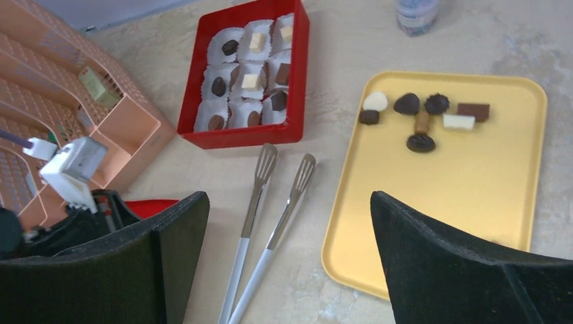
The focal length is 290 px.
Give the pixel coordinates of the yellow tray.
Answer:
(439,202)

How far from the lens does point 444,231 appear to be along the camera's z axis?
0.092 meters

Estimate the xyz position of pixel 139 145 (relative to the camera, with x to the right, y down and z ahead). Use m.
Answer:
(-0.307, -0.043, 0.588)

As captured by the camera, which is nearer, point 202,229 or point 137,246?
point 137,246

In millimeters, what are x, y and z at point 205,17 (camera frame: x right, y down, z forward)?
(-161, -279, 542)

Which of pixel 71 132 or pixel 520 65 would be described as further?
pixel 71 132

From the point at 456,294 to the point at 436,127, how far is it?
36.3 cm

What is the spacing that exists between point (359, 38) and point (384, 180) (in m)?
0.245

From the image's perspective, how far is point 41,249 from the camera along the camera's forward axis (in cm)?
25.7

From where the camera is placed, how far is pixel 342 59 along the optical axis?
1.577 feet

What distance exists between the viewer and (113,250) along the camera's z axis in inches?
2.96

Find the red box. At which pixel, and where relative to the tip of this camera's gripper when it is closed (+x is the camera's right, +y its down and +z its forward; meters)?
[236, 138], offset (-0.086, -0.061, 0.314)

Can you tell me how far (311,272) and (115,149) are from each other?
1.460 ft

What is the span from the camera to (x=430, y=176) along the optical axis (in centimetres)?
37.8

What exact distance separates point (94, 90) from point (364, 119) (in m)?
0.554

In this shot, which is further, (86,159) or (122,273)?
(86,159)

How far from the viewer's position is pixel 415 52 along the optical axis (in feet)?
1.435

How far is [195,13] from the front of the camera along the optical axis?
656 millimetres

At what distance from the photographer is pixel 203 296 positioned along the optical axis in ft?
1.462
